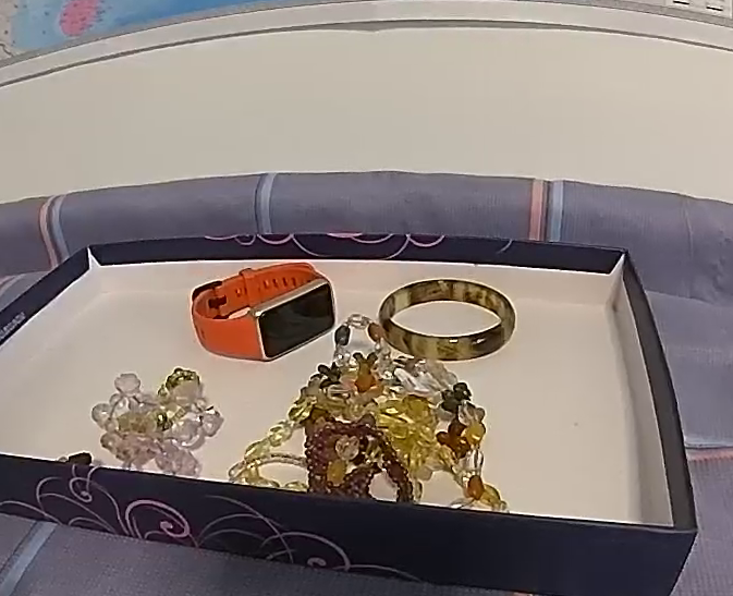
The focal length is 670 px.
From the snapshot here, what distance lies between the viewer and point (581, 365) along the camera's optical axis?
273 mm

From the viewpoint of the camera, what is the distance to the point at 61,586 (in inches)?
7.04

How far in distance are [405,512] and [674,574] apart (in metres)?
0.076

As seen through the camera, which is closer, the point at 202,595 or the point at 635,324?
the point at 202,595

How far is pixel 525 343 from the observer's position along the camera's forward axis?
11.35 inches

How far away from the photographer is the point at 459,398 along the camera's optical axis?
0.781 ft

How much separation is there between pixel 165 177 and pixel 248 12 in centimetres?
12.9

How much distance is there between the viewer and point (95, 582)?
0.592ft

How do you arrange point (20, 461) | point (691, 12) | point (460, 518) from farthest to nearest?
point (691, 12) → point (20, 461) → point (460, 518)

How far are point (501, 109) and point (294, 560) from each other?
28.8 centimetres

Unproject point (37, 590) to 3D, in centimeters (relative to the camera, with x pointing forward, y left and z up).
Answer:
(17.7, 10.4, -8.8)

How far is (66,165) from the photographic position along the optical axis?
0.455 metres

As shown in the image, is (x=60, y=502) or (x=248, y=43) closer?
(x=60, y=502)

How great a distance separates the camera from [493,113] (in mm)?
379

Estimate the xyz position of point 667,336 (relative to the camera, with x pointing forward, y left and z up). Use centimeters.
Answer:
(29.2, -14.1, -1.1)

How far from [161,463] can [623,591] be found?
16.0cm

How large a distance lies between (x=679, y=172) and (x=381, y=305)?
20.0cm

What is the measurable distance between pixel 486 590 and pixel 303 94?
1.041 ft

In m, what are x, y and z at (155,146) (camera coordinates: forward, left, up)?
(0.436, 0.140, 0.109)

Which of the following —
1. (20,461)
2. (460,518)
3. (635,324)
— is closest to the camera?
(460,518)

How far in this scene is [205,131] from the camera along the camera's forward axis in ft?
1.389

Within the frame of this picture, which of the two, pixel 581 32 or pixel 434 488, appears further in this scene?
pixel 581 32

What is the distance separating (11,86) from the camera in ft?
1.434
